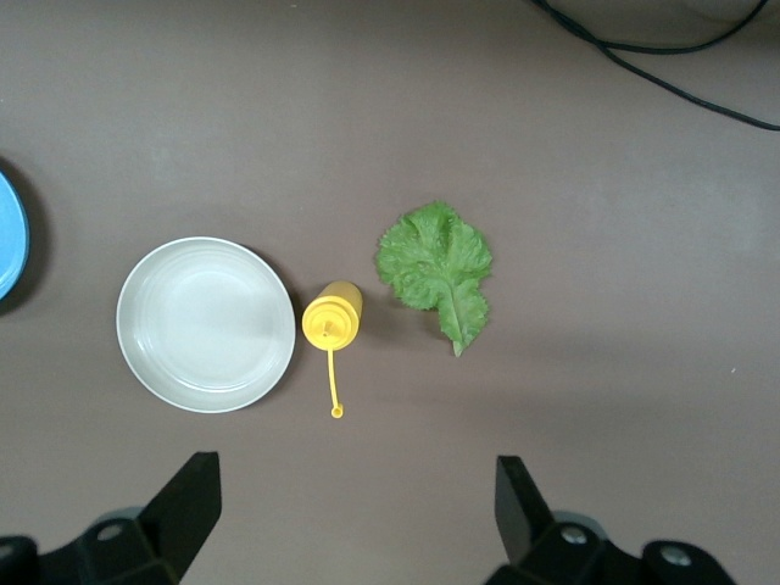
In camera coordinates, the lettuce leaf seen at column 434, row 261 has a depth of 51.6 centimetres.
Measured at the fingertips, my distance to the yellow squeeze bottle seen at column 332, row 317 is 23.0 centimetres.
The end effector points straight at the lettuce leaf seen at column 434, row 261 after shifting 5.9 centimetres to the right and 5.4 centimetres up.
